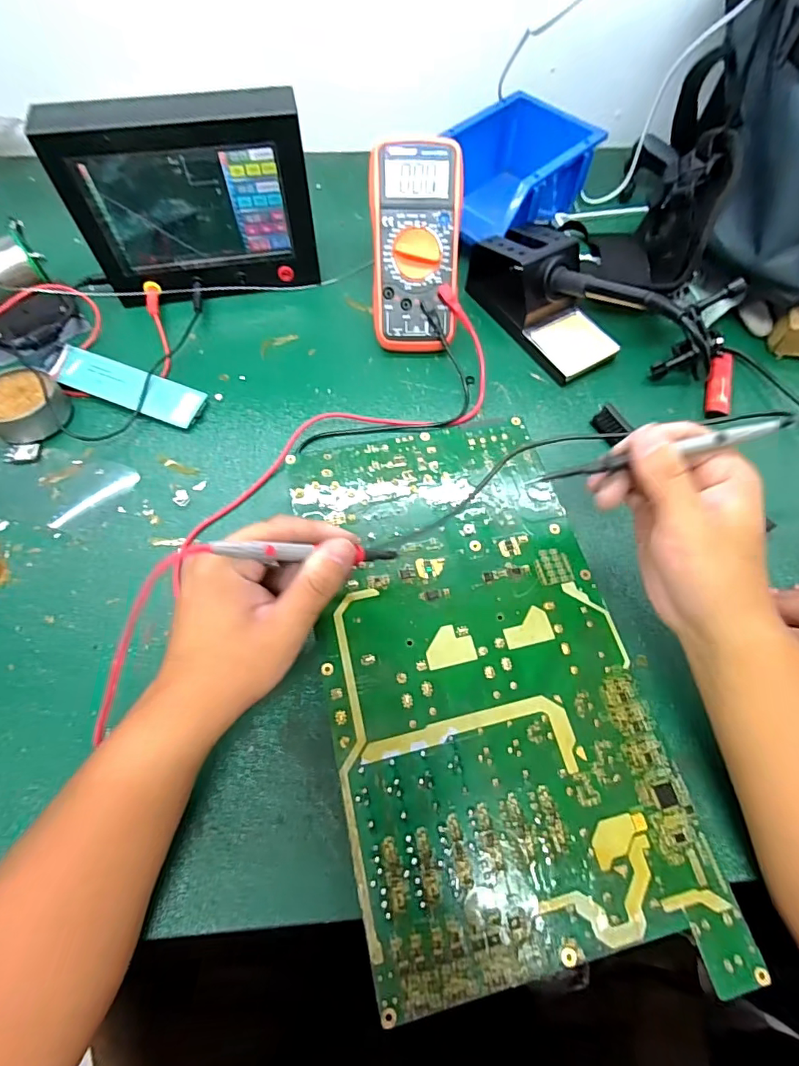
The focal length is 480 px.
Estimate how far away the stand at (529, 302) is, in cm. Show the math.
Edges: (509, 230), (572, 381)
Real size ≈ 15.8 cm
Size in the image = √((572 - 509)² + (381 - 230)²) = 164 px
Depth = focal length · real size / size in the image = 480 · 15.8 / 164 = 46.2 cm
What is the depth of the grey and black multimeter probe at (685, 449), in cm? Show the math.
Edges: (535, 481), (794, 424)
Real size ≈ 15.3 cm
Size in the image = √((794 - 535)² + (481 - 424)²) = 265 px
Depth = focal length · real size / size in the image = 480 · 15.3 / 265 = 27.7 cm
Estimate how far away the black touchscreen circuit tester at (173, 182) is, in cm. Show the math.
Edges: (33, 150), (299, 116)
Real size ≈ 24.2 cm
Size in the image = √((299 - 33)² + (150 - 116)²) = 268 px
Depth = focal length · real size / size in the image = 480 · 24.2 / 268 = 43.3 cm
